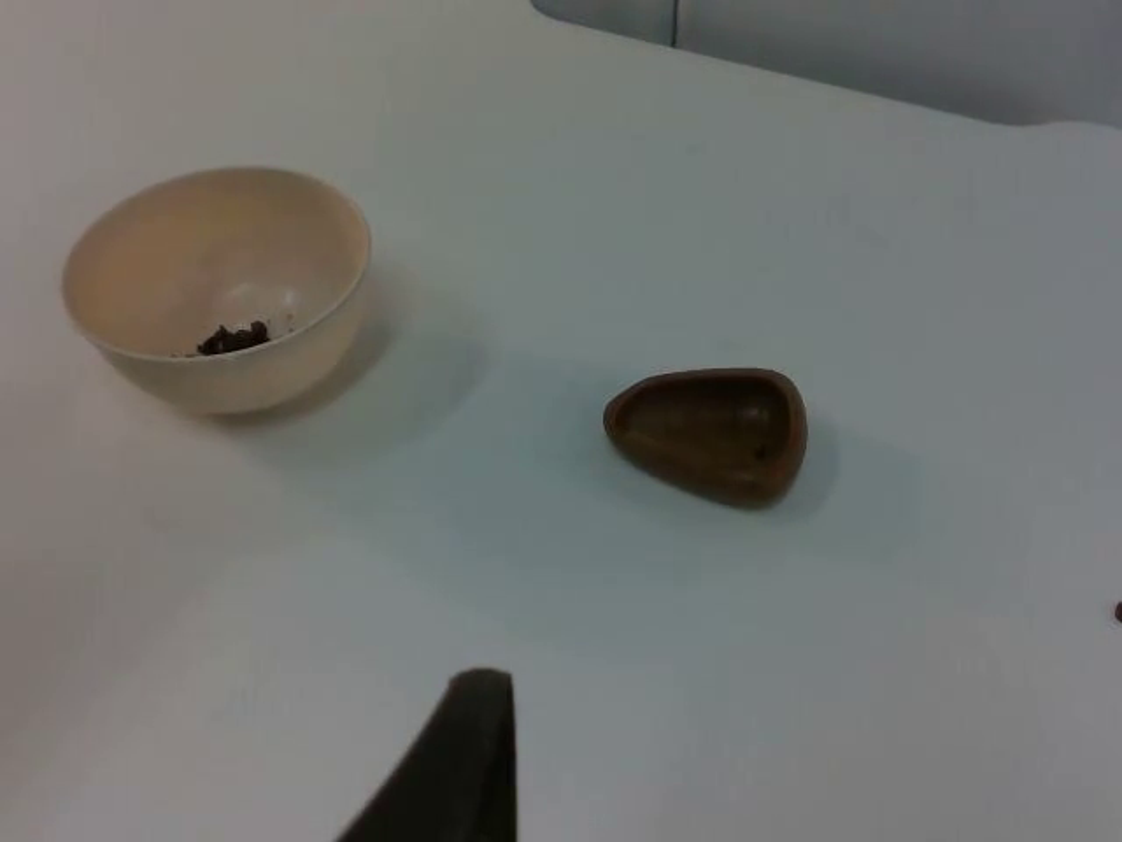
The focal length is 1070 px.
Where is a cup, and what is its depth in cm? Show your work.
Location: (709, 432)
Edges: (609, 439), (807, 439)
Span in the image = 807 − 609 = 198 px
True span ≈ 9.1 cm
Distance from the camera = focal length × true span ÷ span in the image = 1070 × 9.1 ÷ 198 = 49.2 cm
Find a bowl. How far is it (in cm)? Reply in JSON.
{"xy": [218, 285], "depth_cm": 57.8}
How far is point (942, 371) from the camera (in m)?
0.55
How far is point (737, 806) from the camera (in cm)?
39.7
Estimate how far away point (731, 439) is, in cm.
51.4
